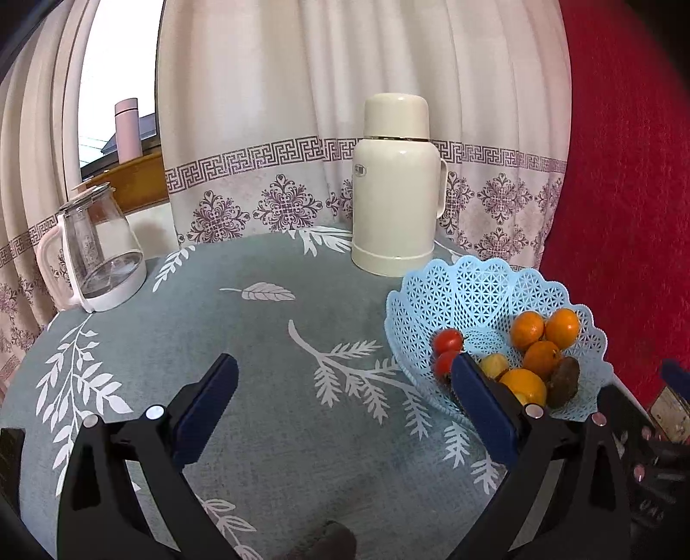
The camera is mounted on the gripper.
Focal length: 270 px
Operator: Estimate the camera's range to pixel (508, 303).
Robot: Roughly 25.3 cm
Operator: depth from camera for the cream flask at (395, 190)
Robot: Roughly 30.8 cm
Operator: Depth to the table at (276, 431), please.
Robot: Roughly 17.0 cm
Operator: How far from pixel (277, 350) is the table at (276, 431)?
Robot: Roughly 8.6 cm
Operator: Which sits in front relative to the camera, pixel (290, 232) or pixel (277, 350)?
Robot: Pixel (277, 350)
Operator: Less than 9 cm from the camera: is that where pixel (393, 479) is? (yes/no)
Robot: No
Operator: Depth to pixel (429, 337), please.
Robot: Roughly 23.7 cm
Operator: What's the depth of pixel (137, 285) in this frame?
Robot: Roughly 34.8 cm
